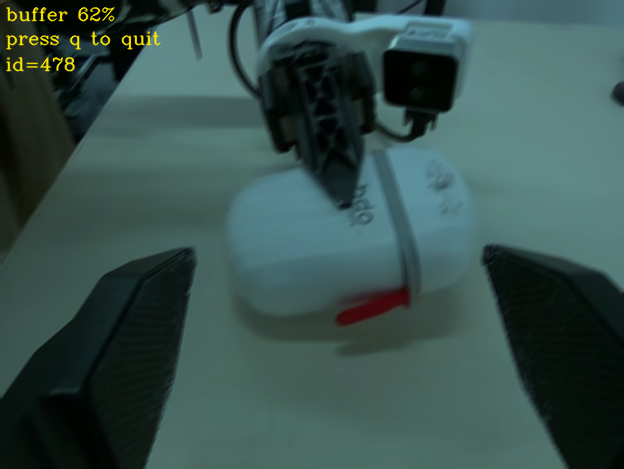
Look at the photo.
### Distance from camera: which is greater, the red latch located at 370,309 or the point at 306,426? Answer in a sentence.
In this photo, of the red latch located at 370,309 and the point at 306,426, the more distant one is the red latch located at 370,309.

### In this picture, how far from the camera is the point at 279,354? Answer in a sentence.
The depth of the point at 279,354 is 161 millimetres.

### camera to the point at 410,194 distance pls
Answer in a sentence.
The distance from the camera to the point at 410,194 is 173 millimetres.

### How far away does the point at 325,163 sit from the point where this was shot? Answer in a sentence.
The point at 325,163 is at a depth of 181 millimetres.

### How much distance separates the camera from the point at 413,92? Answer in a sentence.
The point at 413,92 sits 233 millimetres from the camera.

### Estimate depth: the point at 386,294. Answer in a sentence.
The estimated depth of the point at 386,294 from the camera is 169 millimetres.

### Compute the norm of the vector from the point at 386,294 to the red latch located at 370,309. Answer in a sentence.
Measured in 3D, the distance from the point at 386,294 to the red latch located at 370,309 is 10 millimetres.

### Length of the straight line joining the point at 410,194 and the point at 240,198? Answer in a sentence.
The Euclidean distance from the point at 410,194 to the point at 240,198 measures 72 millimetres.

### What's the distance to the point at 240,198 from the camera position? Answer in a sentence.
Measured from the camera, the point at 240,198 is 187 millimetres away.

